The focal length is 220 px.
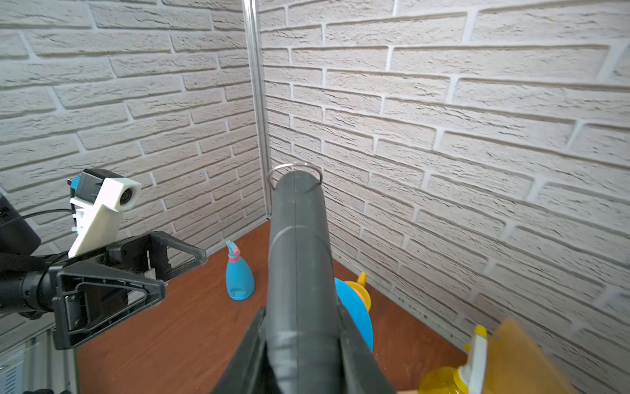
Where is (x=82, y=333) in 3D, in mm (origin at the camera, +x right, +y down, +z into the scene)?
(-195, 116, 195)

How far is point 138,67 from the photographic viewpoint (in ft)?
1.848

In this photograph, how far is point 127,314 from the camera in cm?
20.2

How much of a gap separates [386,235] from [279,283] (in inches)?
25.33

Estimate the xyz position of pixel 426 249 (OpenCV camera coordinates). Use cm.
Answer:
(32.7, 14.0, 58.8)

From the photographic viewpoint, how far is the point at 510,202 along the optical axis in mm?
427

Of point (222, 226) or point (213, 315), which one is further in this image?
point (222, 226)

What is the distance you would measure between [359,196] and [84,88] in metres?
0.738

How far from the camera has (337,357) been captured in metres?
0.068

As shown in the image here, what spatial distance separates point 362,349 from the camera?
0.070 meters

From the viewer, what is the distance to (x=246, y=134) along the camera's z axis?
2.818 ft

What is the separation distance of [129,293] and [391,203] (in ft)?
1.890

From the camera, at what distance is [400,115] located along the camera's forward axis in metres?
0.509

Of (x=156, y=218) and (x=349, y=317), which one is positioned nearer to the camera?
(x=349, y=317)

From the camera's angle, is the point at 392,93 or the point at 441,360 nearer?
the point at 392,93

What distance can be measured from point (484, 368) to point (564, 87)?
15.88 inches

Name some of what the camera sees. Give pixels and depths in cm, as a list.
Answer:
- blue bottle (240, 277): 65.3 cm

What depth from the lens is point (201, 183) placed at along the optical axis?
794 mm
